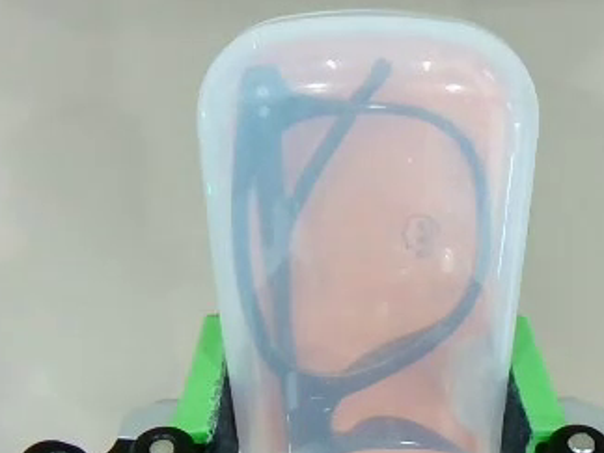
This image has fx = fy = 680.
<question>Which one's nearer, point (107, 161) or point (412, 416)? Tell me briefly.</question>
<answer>Going with point (412, 416).</answer>
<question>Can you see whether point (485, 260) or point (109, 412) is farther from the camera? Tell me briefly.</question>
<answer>Point (109, 412) lies farther out.</answer>
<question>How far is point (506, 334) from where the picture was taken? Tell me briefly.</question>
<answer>Its depth is about 12.0cm.</answer>
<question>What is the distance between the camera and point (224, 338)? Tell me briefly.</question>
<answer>Around 12.7cm.</answer>
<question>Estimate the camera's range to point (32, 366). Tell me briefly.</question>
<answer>Looks like 37.3cm.</answer>
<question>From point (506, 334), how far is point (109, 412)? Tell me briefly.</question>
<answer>roughly 31.6cm</answer>
